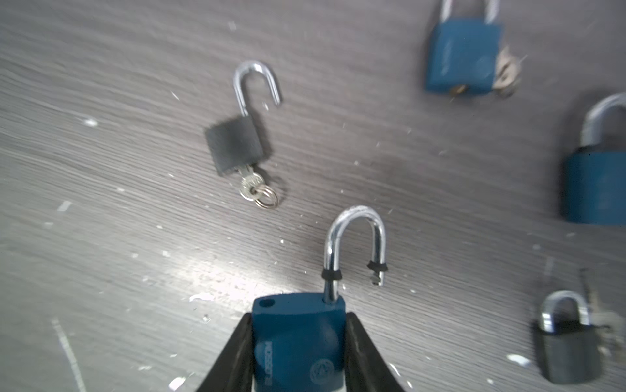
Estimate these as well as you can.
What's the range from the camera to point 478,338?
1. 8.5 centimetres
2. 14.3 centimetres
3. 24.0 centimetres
2. 14.3 centimetres
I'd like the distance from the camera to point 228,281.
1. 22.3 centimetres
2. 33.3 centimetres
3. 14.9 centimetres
3. 14.9 centimetres
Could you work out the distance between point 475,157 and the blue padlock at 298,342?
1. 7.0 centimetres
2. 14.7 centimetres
2. 14.7 centimetres
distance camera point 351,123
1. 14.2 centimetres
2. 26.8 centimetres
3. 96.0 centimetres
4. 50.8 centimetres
1. 14.2 centimetres
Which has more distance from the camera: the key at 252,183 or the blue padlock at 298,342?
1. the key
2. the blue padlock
1. the key
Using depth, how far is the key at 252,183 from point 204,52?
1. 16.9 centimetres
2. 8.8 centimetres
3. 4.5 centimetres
2. 8.8 centimetres
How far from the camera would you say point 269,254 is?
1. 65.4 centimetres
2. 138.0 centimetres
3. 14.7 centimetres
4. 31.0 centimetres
3. 14.7 centimetres
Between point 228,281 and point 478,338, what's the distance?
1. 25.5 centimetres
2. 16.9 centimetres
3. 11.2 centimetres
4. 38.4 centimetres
2. 16.9 centimetres
